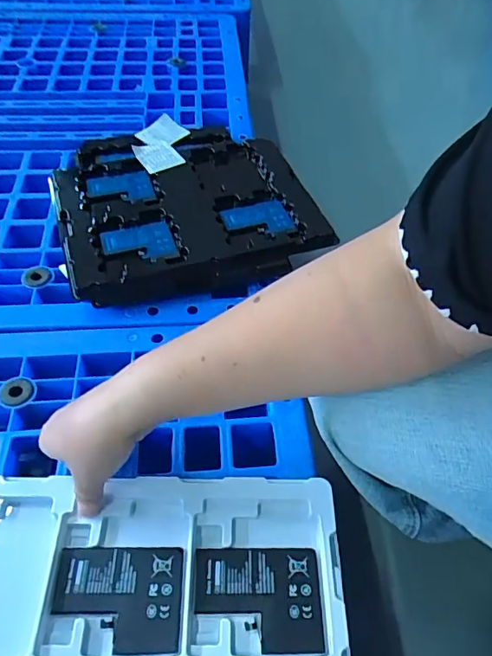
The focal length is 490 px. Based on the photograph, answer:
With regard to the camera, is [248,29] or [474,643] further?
[248,29]

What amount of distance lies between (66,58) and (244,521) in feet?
2.830

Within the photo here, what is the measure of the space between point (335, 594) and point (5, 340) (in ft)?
1.242

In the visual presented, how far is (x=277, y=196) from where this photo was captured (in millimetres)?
601

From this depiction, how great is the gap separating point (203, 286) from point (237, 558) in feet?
0.906

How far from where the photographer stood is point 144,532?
1.232 feet

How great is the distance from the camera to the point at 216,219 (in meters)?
0.566

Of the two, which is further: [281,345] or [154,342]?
[154,342]

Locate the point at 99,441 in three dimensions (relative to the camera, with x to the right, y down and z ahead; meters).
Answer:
(-0.093, 0.072, 0.311)

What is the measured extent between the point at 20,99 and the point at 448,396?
786 mm

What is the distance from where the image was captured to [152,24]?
0.979 meters

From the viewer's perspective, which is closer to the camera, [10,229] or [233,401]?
[233,401]

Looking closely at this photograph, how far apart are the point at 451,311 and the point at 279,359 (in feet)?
0.321

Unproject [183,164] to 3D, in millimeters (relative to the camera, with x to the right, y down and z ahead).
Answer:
(-80, -208, 629)

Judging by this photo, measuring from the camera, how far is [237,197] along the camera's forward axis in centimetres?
59.1

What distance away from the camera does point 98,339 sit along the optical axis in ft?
1.624

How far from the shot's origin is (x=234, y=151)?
2.159ft

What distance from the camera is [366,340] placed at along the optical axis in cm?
27.8

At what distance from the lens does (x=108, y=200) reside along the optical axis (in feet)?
1.925

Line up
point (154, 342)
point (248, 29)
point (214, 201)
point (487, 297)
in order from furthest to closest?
point (248, 29) > point (214, 201) > point (154, 342) > point (487, 297)

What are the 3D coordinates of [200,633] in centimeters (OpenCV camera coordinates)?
(-3.1, 21.1, 33.5)

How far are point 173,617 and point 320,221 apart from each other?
41.8 cm

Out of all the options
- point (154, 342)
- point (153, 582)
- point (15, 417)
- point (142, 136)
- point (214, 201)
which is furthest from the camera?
point (142, 136)
